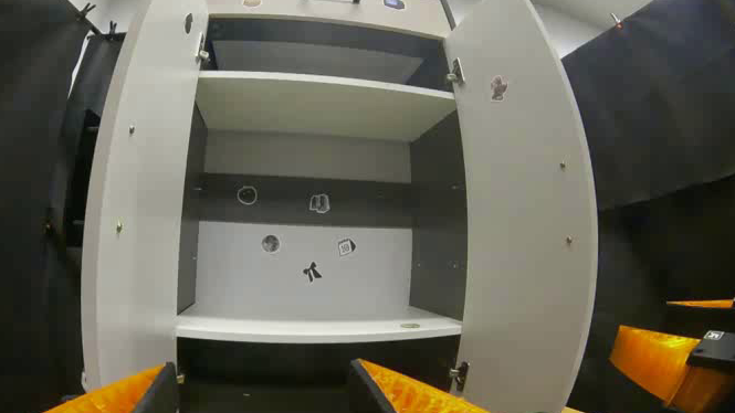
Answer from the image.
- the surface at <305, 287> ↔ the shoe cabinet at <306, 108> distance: 41.3 cm.
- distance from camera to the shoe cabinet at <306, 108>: 62.2 cm.
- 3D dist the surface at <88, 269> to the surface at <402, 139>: 70.0 cm.
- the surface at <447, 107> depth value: 61.9 cm.
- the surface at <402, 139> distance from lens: 78.9 cm.
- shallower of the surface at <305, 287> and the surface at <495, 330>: The surface at <495, 330>.
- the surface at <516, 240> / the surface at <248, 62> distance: 64.1 cm.
